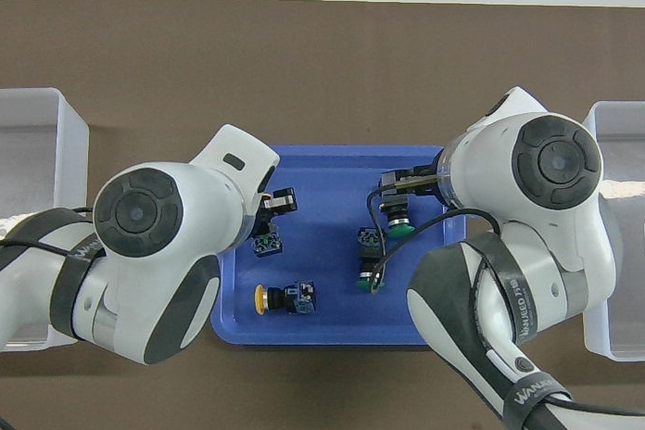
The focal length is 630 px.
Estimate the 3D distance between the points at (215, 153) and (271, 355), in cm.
33.1
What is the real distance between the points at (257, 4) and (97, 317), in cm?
57.6
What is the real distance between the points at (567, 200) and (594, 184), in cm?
2.6
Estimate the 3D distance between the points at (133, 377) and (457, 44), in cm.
65.2
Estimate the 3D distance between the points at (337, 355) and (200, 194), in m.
0.402
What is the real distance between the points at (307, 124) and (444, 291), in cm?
47.1
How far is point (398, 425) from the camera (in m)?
0.850
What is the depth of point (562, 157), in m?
0.475
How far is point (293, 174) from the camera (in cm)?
89.4
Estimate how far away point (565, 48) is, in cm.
92.5
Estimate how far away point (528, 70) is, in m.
0.923
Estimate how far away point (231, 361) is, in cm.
85.5
